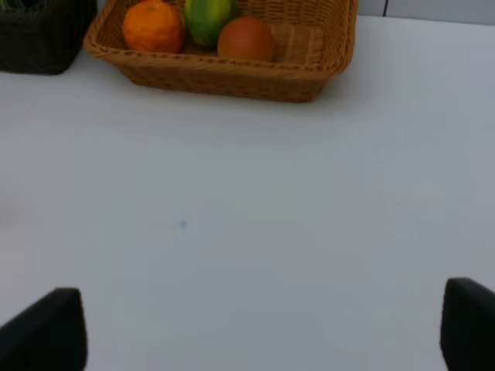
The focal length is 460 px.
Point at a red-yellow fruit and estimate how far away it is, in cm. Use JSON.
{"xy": [246, 39], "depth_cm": 50.8}
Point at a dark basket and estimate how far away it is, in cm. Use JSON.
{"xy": [40, 36], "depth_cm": 51.6}
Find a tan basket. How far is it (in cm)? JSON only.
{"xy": [313, 30], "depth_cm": 60.6}
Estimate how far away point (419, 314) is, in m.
0.378
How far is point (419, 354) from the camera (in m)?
0.359
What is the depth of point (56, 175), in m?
0.488
